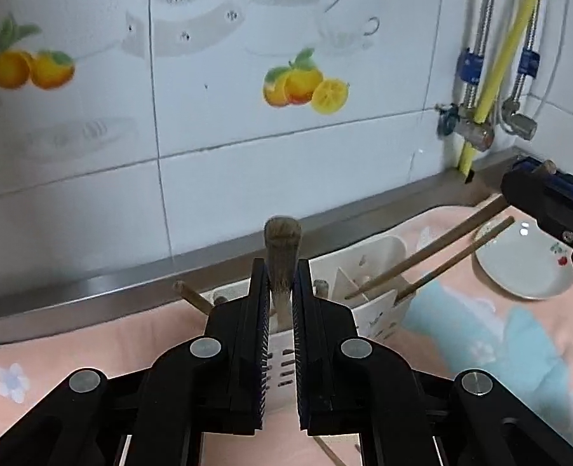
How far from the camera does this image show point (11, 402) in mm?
305

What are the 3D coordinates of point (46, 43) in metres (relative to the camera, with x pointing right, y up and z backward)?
(-0.170, 0.126, -0.213)

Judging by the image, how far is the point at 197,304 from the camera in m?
0.224

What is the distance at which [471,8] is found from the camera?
1.311 ft

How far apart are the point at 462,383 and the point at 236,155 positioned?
1.029 feet

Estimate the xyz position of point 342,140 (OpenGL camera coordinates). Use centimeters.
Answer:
(6.1, 9.9, -41.4)

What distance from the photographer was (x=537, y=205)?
13.6 centimetres

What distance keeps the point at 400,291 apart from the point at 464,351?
0.527ft

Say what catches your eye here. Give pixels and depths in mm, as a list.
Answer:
- white slotted holder (367, 302): 317 mm
- wooden chopstick (283, 251): 132 mm

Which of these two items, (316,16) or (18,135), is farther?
(316,16)

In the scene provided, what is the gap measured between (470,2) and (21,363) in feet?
2.159

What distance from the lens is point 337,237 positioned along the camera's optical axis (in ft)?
1.522

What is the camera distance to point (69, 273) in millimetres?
332

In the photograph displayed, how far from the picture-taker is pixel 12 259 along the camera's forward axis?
0.291 m

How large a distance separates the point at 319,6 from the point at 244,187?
7.37 inches

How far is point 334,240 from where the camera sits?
0.463 m

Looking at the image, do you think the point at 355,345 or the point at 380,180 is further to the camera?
the point at 380,180

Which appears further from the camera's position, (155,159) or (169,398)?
(155,159)
